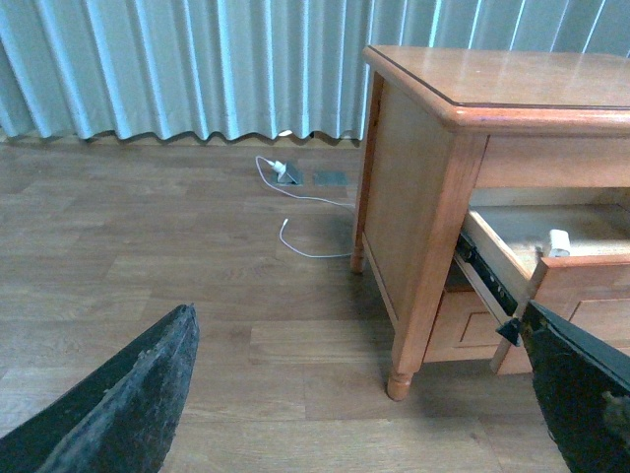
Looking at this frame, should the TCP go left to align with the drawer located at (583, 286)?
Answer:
No
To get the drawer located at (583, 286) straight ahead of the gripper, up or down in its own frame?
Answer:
down
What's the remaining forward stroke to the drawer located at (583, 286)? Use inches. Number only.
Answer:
8.0
